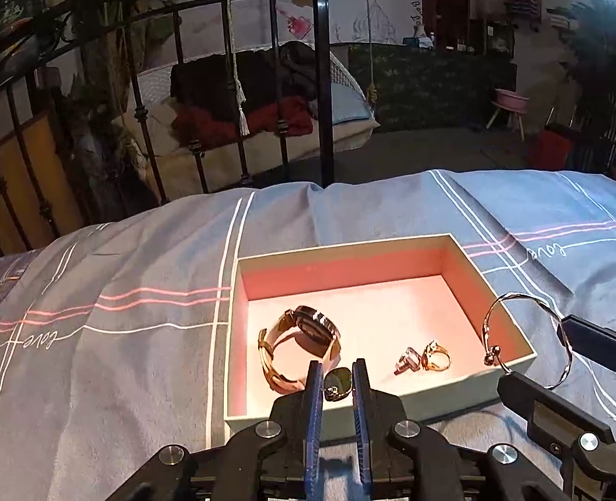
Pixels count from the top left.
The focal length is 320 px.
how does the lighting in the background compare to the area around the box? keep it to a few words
background is much darker

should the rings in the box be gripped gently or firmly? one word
gently

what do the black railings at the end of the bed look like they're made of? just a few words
black-painted metal

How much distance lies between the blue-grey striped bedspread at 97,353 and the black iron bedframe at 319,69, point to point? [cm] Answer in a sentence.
The actual distance between the blue-grey striped bedspread at 97,353 and the black iron bedframe at 319,69 is close to 76.6 cm.

